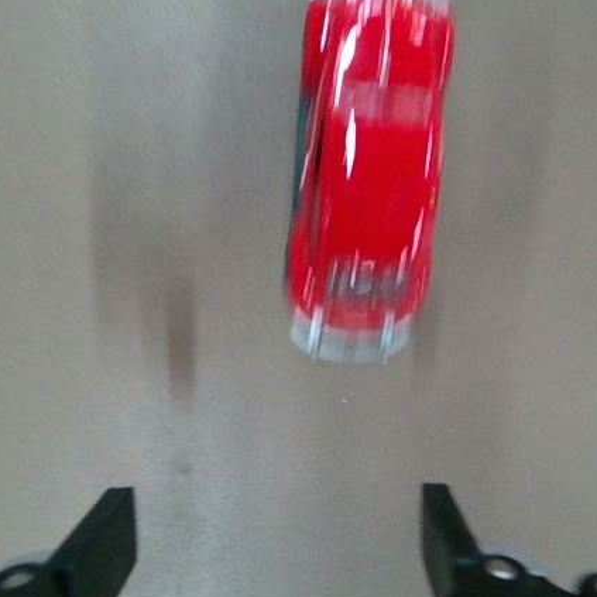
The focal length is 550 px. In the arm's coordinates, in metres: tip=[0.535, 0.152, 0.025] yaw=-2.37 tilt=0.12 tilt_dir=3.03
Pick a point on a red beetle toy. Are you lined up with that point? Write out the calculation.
Red beetle toy: at (381, 24)
Spot straight below the gripper: (278, 452)
Offset right in the image ≈ 0.029 m
Offset up in the image ≈ 0.132 m
Image right, in the arm's axes = (cos(yaw), sin(yaw)) = (cos(-2.37), sin(-2.37)) = (-0.717, -0.697)
Image up, in the arm's axes = (-sin(yaw), cos(yaw)) = (0.697, -0.717)
Move = offset right * image right + offset up * image up = 0.029 * (-0.717, -0.697) + 0.132 * (0.697, -0.717) = (0.071, -0.115) m
Goal = tip + move = (0.535, 0.152) + (0.071, -0.115) = (0.606, 0.037) m
Length of the move = sqrt(0.071^2 + (-0.115)^2) = 0.135 m
Lined up (within 0.02 m)? 0.135 >= 0.02, so no
